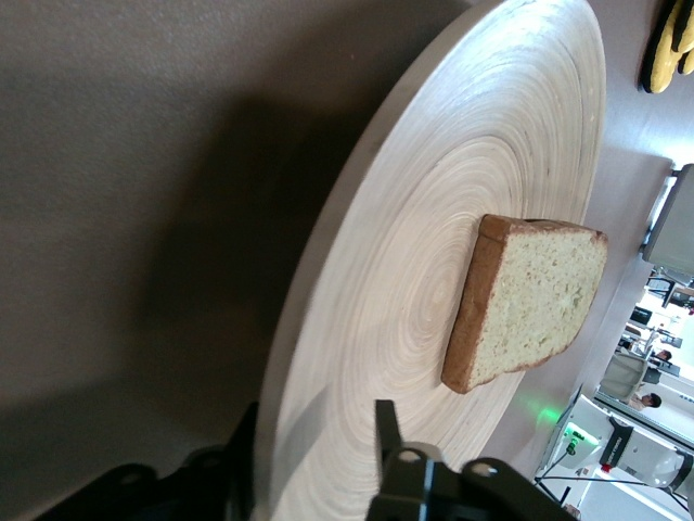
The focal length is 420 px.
<question>I want to know how far the surface at (99, 197) is from the camera. Answer in a sentence.</question>
<answer>Its depth is about 0.105 metres.</answer>
<question>what depth is the surface at (556, 92) at
Tell me briefly.</question>
<answer>About 0.205 metres.</answer>
<question>Who's closer to the camera, the surface at (627, 161) or the surface at (78, 200)? Answer in a sentence.</question>
<answer>It's the surface at (78, 200).</answer>
<question>Tell me how far it is between the surface at (556, 92) and the surface at (479, 286). Answer in a sentence.</question>
<answer>The distance is about 0.105 metres.</answer>
<question>How far away does the surface at (79, 255) sit from the point where this was shot? Tell me briefly.</question>
<answer>0.107 metres or so.</answer>
<question>How far away does the surface at (479, 286) sit from the point where this was shot? Tell me briefly.</question>
<answer>Close to 0.235 metres.</answer>
<question>What distance is the surface at (479, 27) from the camera at? Answer in a sentence.</question>
<answer>It's roughly 0.131 metres from the lens.</answer>
